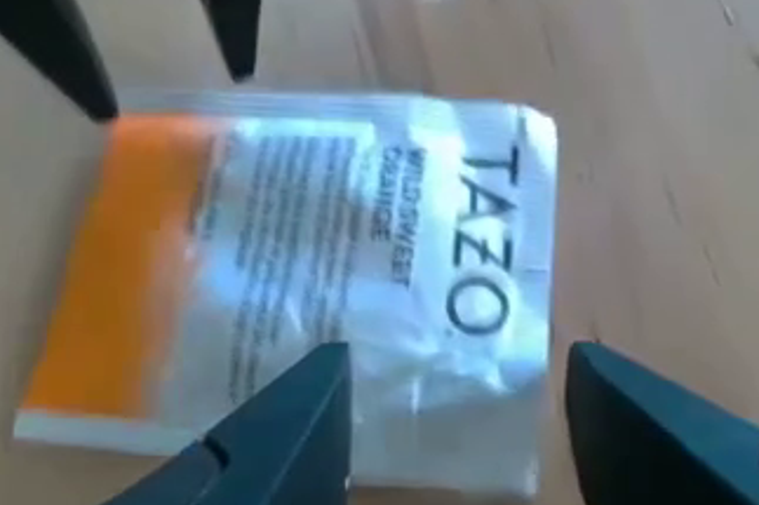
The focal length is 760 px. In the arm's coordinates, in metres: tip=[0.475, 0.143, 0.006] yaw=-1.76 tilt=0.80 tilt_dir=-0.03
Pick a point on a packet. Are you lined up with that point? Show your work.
Packet: at (304, 219)
Going straight down, the gripper lands at: (479, 382)
Gap right in the image ~ -0.027 m
Gap up in the image ~ 0.027 m
Image right, in the arm's axes = (cos(yaw), sin(yaw)) = (cos(-1.76), sin(-1.76)) = (-0.188, -0.982)
Image up, in the arm's axes = (-sin(yaw), cos(yaw)) = (0.982, -0.188)
Move = gap right * image right + gap up * image up = -0.027 * (-0.188, -0.982) + 0.027 * (0.982, -0.188) = (0.032, 0.021) m
Goal = tip + move = (0.475, 0.143) + (0.032, 0.021) = (0.507, 0.164) m
Distance to move = sqrt(0.032**2 + 0.021**2) = 0.038 m
Lined up (within 0.02 m)? 0.038 >= 0.02, so no
